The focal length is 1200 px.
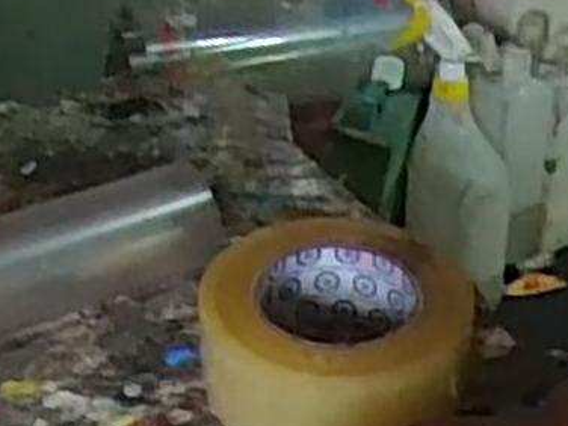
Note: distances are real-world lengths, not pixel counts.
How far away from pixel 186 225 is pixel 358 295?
9.6cm

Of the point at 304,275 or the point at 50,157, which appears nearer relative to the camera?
the point at 304,275

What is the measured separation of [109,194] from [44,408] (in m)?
0.11

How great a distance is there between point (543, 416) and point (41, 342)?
25.7 cm

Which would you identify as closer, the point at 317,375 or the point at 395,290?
the point at 317,375

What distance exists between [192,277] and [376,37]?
0.43 m

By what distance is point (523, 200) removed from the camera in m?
1.05

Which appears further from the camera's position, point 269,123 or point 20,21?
point 20,21

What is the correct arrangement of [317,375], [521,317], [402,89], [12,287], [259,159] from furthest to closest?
1. [521,317]
2. [402,89]
3. [259,159]
4. [12,287]
5. [317,375]

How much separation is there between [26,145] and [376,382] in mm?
316

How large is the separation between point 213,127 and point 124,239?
0.16 metres

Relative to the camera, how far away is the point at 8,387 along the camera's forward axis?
0.57m

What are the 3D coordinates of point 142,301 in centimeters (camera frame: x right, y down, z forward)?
(-7.4, 4.6, 62.4)

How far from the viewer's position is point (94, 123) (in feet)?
2.48

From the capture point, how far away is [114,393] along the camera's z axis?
0.57 m

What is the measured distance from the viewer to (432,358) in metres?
0.52

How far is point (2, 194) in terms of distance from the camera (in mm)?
700

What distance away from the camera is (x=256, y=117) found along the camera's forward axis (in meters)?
0.76

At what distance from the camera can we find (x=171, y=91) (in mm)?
780

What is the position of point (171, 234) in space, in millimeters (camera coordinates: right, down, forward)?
(-58, 11, 616)

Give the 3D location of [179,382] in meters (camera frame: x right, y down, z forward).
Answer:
(-0.051, 0.082, 0.575)

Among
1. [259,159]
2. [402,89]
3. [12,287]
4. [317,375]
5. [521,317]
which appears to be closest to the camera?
[317,375]

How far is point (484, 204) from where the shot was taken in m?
0.95
